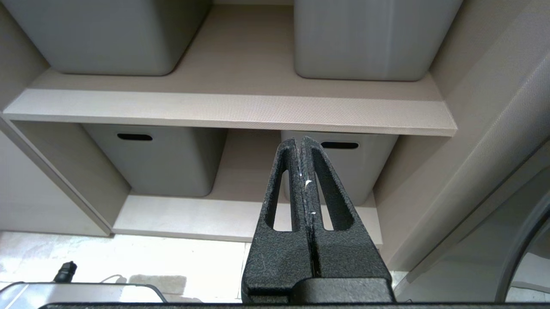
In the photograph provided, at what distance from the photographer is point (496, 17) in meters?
0.33

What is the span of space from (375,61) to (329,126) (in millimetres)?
135

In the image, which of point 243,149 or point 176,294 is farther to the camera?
point 243,149

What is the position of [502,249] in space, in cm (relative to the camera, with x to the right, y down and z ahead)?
(26.8, 11.1, 32.2)

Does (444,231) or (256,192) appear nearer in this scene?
(444,231)

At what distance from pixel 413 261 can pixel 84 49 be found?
790 millimetres

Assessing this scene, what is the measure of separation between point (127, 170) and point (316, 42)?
55.7cm

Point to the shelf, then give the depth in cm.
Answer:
(232, 112), 43.6 cm

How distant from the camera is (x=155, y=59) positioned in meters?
0.47

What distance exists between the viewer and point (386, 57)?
1.435 feet

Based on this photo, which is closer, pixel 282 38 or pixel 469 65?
pixel 469 65

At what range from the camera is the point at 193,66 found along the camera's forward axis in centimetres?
52.1

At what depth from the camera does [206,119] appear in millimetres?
426

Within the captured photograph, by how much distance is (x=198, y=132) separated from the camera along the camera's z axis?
0.64m

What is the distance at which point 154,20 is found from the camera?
16.74 inches

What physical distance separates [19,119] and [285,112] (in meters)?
0.43

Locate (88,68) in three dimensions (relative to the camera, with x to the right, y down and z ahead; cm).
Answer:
(-32.6, -15.3, 48.6)

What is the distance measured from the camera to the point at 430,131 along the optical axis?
0.42m
